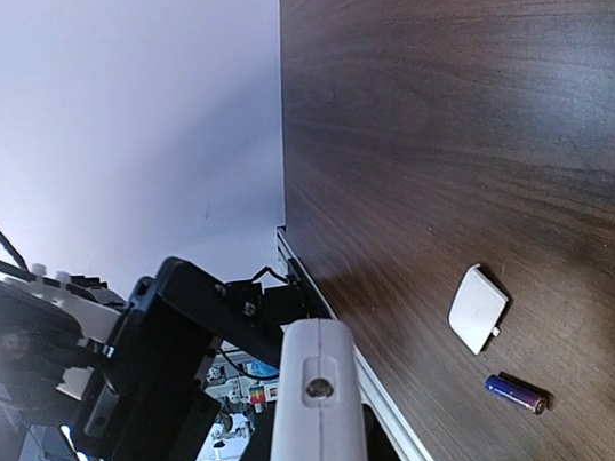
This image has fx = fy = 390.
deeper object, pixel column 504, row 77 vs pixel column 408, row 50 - pixel column 408, row 50
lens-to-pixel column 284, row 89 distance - 61 centimetres
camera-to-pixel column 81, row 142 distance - 61 centimetres
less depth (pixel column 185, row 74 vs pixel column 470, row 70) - pixel column 470, row 70
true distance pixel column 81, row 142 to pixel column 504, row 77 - 68 centimetres
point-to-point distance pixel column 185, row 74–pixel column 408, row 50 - 48 centimetres
